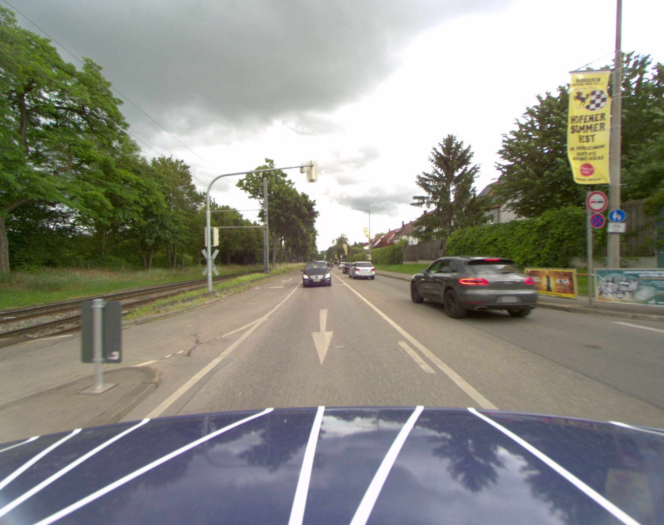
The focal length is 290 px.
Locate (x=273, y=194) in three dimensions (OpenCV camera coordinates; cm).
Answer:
(-758, -872, 3731)

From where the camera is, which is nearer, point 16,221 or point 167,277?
point 16,221

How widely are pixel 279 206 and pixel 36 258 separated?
2224 cm

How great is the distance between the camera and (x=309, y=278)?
17439 mm

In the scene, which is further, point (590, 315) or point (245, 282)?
point (245, 282)

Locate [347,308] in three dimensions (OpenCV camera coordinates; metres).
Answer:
(0.50, 1.58, 10.09)

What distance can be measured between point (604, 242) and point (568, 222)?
170 centimetres

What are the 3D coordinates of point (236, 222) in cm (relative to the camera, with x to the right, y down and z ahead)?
(-2045, -849, 6110)

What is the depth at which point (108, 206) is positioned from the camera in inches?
770

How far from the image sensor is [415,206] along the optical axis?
112 feet

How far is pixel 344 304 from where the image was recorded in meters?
11.0

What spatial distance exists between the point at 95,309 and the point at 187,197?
92.4 feet

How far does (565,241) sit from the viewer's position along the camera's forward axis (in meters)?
14.2

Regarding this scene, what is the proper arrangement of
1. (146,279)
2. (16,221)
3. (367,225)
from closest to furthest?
(16,221), (146,279), (367,225)

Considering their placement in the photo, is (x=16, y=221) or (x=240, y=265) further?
(x=240, y=265)

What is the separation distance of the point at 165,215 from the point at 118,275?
719cm

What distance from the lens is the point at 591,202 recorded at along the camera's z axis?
817 cm

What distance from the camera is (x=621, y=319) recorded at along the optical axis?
7.23m

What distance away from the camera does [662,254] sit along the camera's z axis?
34.3 ft

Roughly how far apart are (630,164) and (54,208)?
113ft

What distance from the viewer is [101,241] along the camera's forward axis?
946 inches

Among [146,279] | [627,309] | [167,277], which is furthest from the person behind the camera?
[167,277]

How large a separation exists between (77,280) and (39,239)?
429 centimetres
